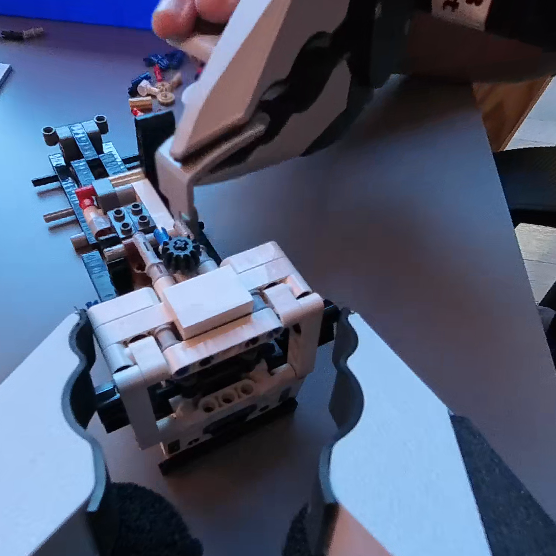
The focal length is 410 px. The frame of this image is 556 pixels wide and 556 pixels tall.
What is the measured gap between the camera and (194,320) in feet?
0.39

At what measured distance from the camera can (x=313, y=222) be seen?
262mm

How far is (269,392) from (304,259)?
10.8 cm

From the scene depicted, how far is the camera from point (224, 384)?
140 mm

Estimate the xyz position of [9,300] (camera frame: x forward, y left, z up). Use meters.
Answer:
(0.190, 0.135, -0.011)

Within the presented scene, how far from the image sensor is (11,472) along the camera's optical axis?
0.06m

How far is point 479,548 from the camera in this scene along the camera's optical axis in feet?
0.21

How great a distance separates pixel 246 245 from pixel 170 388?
0.408ft

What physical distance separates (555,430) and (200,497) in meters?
0.16

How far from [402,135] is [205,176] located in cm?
22.5

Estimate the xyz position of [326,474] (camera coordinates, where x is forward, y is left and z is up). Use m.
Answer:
(0.073, -0.009, -0.037)

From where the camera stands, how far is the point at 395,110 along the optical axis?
0.36 metres

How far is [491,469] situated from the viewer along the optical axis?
79 mm

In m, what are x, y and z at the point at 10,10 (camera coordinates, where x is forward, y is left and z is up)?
(0.374, 0.236, 0.228)

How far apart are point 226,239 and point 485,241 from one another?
15.4cm

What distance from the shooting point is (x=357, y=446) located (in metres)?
0.08

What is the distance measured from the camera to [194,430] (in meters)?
0.14
